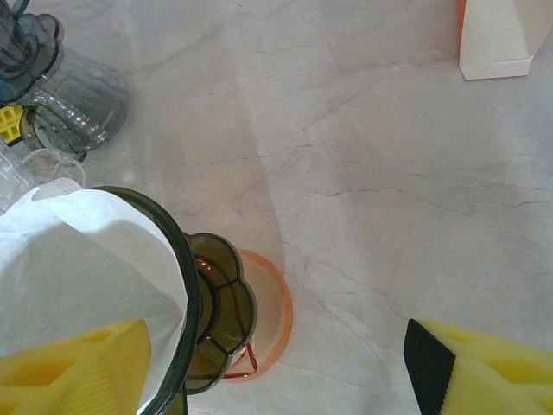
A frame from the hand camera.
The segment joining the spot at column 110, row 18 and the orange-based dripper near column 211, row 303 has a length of 42.7 centimetres.
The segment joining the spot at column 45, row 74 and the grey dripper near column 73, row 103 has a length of 3.8 centimetres.
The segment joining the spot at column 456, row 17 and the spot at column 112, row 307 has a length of 35.6 centimetres.
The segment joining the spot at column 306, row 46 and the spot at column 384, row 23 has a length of 7.7 centimetres.
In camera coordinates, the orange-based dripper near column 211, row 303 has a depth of 19.9 centimetres.
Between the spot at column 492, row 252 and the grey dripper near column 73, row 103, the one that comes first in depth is the spot at column 492, row 252.
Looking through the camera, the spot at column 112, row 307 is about 13.2 centimetres away.
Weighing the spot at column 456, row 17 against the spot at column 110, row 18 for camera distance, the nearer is the spot at column 456, row 17.
